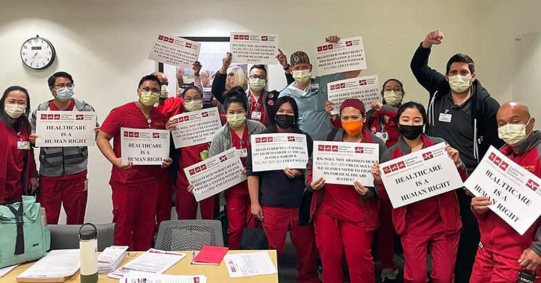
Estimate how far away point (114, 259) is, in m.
1.84
